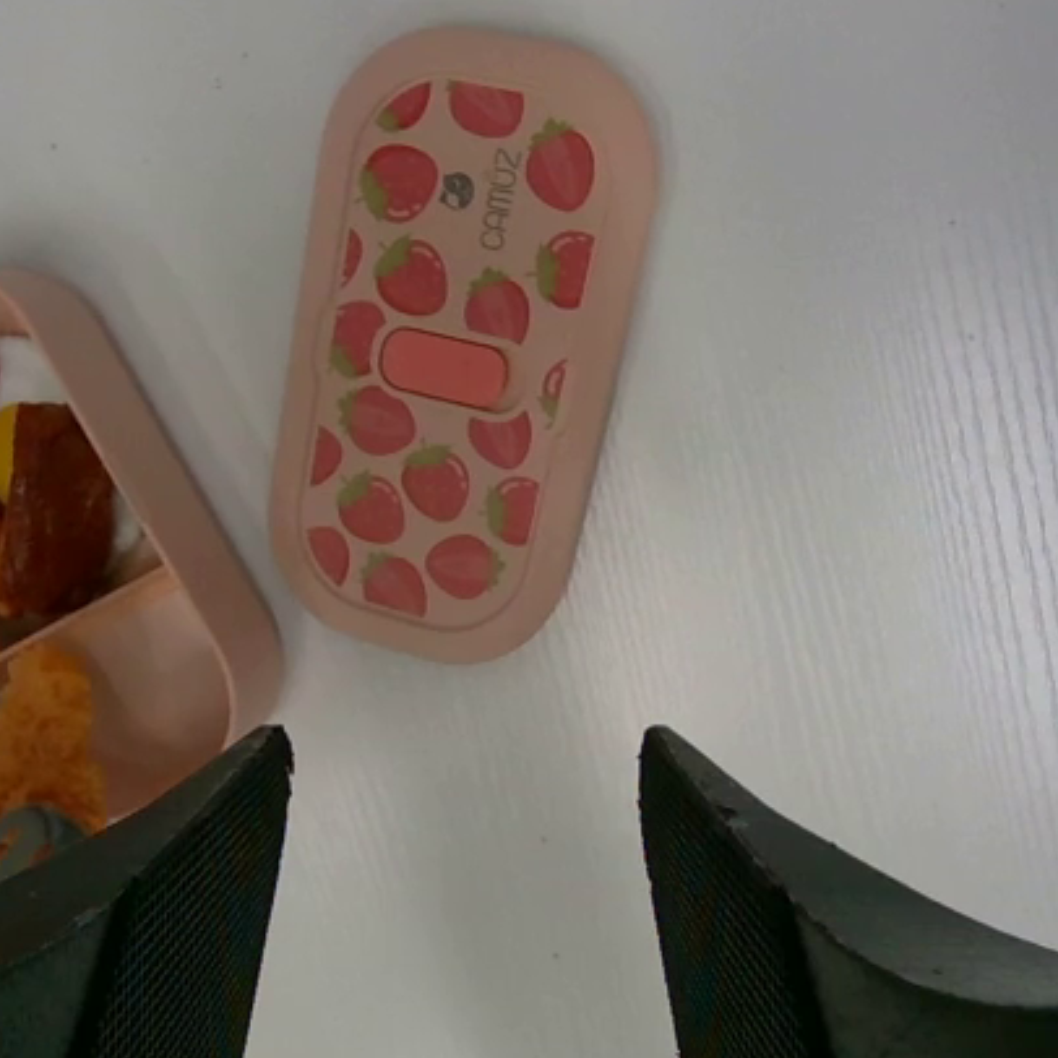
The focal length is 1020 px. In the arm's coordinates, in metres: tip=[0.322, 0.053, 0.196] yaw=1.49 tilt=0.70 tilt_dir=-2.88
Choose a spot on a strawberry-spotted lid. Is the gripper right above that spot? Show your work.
Strawberry-spotted lid: pixel (486, 186)
Going straight down, the gripper lands at: (624, 543)
Offset right in the picture ≈ -0.043 m
Offset up in the picture ≈ 0.106 m
Picture right, in the arm's axes = (cos(yaw), sin(yaw)) = (cos(1.49), sin(1.49)) = (0.081, 0.997)
Picture up, in the arm's axes = (-sin(yaw), cos(yaw)) = (-0.997, 0.081)
Move = offset right × picture right + offset up × picture up = -0.043 × (0.081, 0.997) + 0.106 × (-0.997, 0.081) = (-0.109, -0.034) m
Goal = tip + move = (0.322, 0.053) + (-0.109, -0.034) = (0.213, 0.019) m
Distance to move = √((-0.109)² + (-0.034)²) = 0.114 m
Lined up (within 0.02 m)? 0.114 ≥ 0.02, so no
